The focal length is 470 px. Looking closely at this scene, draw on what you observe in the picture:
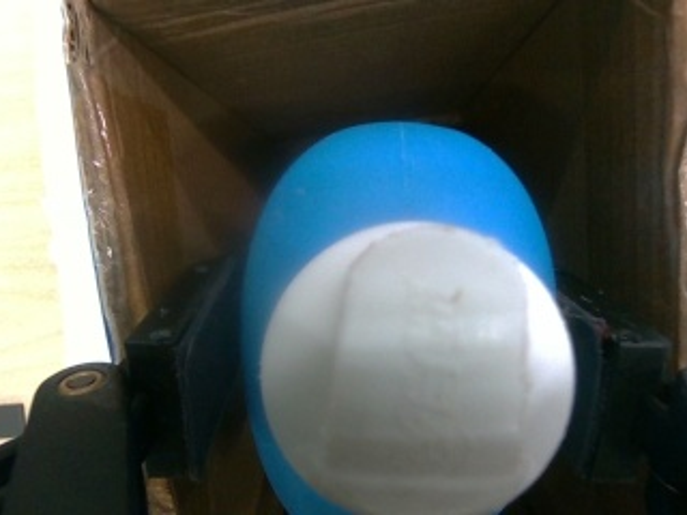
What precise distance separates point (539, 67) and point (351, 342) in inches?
3.02

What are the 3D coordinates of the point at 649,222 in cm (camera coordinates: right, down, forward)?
(5.2, -0.6, 8.0)

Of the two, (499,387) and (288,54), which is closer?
(499,387)

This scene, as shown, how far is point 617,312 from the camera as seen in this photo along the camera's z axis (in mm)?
73

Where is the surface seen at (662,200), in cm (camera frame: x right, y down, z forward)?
(5.1, -0.9, 7.7)

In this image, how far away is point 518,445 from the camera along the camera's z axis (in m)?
0.06

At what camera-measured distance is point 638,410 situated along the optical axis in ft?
0.23

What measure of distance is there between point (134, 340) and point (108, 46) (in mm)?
53

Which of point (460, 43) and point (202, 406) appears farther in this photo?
point (460, 43)

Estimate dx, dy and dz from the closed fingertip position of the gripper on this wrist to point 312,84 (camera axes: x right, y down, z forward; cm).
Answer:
(-1.5, -5.6, 2.0)

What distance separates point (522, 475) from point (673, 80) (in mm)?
63

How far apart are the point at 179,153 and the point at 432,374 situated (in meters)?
0.08

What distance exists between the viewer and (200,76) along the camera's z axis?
9.8 cm

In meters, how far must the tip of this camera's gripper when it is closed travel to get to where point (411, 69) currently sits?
0.06

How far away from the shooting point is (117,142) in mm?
82

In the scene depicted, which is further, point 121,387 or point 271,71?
point 271,71

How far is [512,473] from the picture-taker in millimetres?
62

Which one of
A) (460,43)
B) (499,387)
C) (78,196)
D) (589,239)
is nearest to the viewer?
(499,387)

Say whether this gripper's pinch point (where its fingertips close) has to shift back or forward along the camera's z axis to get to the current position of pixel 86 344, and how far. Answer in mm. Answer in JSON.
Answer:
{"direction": "forward", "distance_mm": 153}

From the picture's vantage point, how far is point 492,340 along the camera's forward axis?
61mm

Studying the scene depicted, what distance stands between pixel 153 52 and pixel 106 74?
2.1 centimetres

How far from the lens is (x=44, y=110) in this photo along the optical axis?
0.843 ft

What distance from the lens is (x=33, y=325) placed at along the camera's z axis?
27.6cm

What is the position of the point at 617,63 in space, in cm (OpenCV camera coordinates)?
(5.0, -3.5, 8.6)

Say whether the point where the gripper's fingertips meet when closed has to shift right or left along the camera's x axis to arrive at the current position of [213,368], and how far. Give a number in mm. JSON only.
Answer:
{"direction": "left", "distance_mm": 27}

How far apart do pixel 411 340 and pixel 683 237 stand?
0.157 feet

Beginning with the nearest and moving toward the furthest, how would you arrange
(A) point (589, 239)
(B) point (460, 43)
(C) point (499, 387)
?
(C) point (499, 387) < (A) point (589, 239) < (B) point (460, 43)
